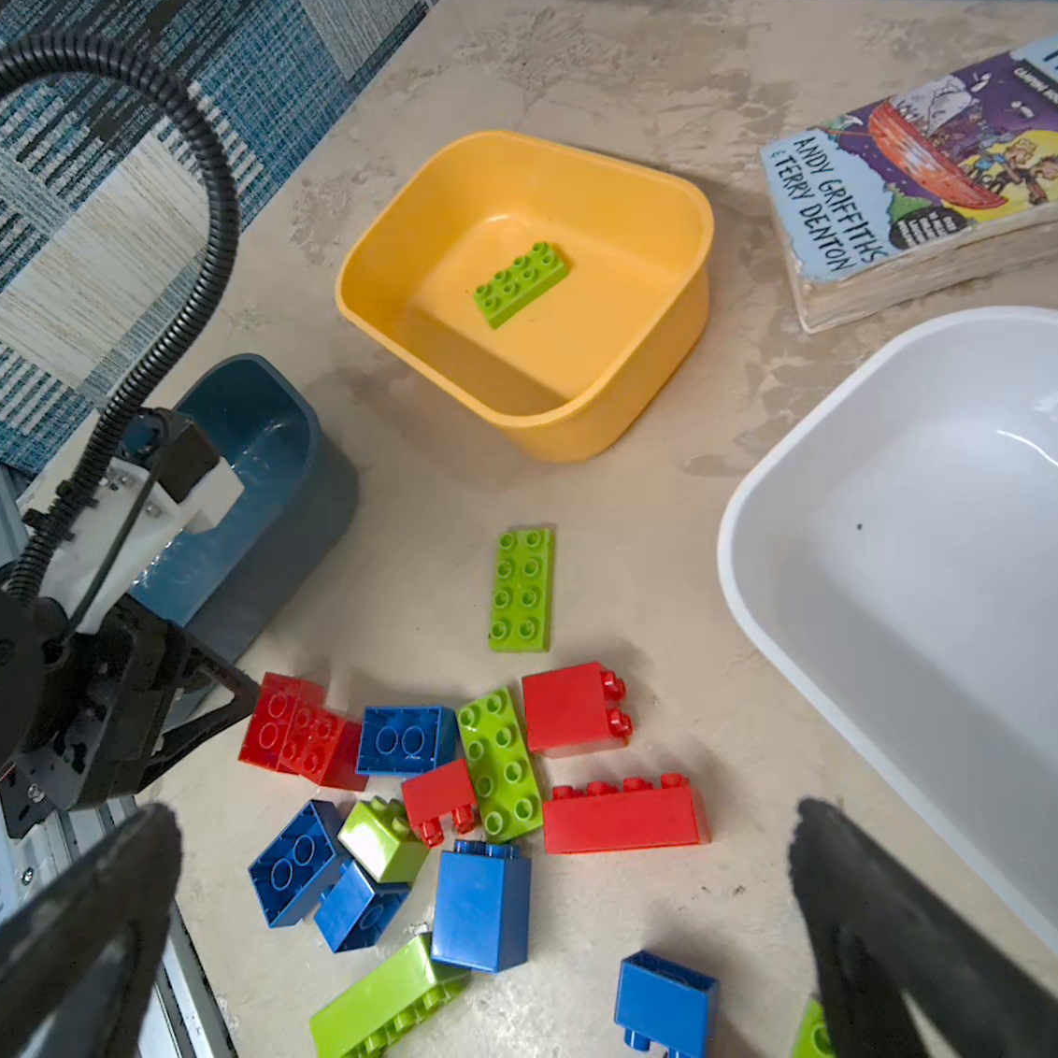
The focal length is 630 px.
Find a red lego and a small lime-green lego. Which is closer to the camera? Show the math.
Red lego: at (636, 818), depth ≈ 26.1 cm
Small lime-green lego: at (524, 280), depth ≈ 45.0 cm
Depths: 26.1 < 45.0
Closer to the camera: red lego
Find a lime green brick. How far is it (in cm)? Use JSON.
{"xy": [506, 787], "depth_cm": 30.7}
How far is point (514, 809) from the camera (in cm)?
29.8
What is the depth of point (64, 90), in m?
0.600
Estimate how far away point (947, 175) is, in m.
0.322
